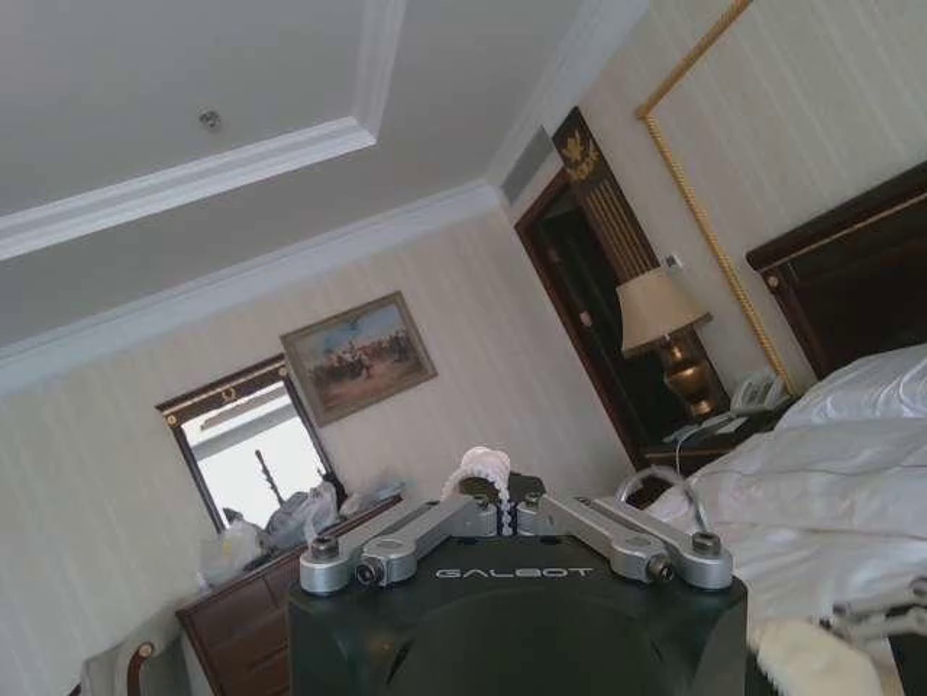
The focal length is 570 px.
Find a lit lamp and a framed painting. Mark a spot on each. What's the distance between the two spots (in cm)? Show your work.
Lit lamp: pixel (664, 312), depth: about 257.0 cm
Framed painting: pixel (359, 357), depth: about 361.6 cm
Difference across the image: about 157.7 cm
Depth difference = 361.6 - 257.0 = 104.6 cm
Distance = sqrt(difference across the image^2 + depth difference^2) = sqrt(157.7^2 + 104.6^2) = 189.2 cm
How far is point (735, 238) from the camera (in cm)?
242.6
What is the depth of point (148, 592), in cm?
306.9
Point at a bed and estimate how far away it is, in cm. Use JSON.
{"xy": [811, 480], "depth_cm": 128.2}
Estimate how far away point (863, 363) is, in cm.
193.7
